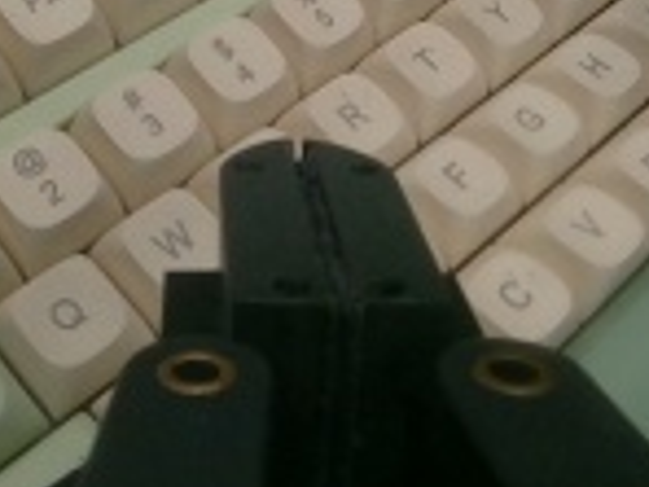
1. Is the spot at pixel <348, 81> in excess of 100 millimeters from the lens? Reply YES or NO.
YES
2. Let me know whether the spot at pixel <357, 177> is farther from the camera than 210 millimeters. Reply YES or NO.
NO
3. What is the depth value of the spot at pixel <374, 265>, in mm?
79 millimeters
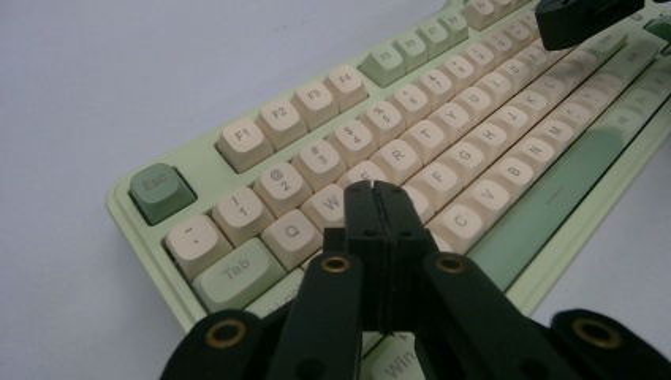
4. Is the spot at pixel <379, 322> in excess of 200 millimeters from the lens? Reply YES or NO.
NO
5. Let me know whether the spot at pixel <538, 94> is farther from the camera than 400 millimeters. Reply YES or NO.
NO
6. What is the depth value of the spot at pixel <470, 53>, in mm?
186 millimeters
